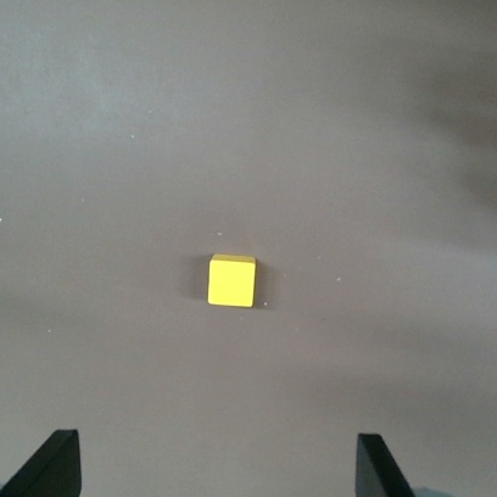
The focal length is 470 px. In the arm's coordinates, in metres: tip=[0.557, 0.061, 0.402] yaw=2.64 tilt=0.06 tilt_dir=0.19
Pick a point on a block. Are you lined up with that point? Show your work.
Block: at (232, 280)
Going straight down, the gripper lands at: (257, 270)
Error right in the image ~ -0.028 m
Error up in the image ~ -0.004 m
Image right, in the arm's axes = (cos(yaw), sin(yaw)) = (cos(2.64), sin(2.64)) = (-0.877, 0.481)
Image up, in the arm's axes = (-sin(yaw), cos(yaw)) = (-0.481, -0.877)
Move = error right * image right + error up * image up = -0.028 * (-0.877, 0.481) + (-0.004) * (-0.481, -0.877) = (0.026, -0.010) m
Goal = tip + move = (0.557, 0.061) + (0.026, -0.010) = (0.583, 0.051) m
Length of the move = sqrt(0.026**2 + (-0.010)**2) = 0.028 m
Lined up (within 0.02 m)? 0.028 >= 0.02, so no
